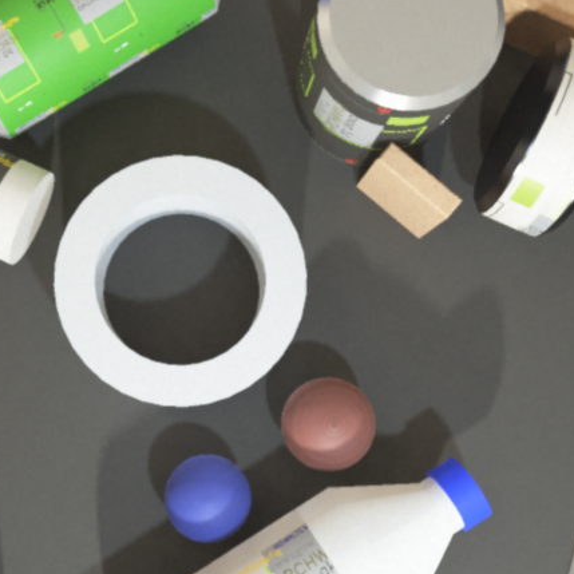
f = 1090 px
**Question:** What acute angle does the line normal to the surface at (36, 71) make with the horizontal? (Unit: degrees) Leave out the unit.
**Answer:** 48

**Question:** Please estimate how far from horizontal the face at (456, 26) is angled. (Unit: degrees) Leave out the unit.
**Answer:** 0

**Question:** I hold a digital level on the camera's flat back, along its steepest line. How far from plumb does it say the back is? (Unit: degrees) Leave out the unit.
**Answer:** 82

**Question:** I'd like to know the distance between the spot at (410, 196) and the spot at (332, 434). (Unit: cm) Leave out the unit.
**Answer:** 11.1

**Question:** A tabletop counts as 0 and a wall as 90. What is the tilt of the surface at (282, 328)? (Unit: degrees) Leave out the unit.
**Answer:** 0

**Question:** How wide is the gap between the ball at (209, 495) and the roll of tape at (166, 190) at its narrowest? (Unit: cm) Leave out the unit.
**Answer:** 2.3

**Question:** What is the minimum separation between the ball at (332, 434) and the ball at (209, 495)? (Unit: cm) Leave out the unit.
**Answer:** 2.4

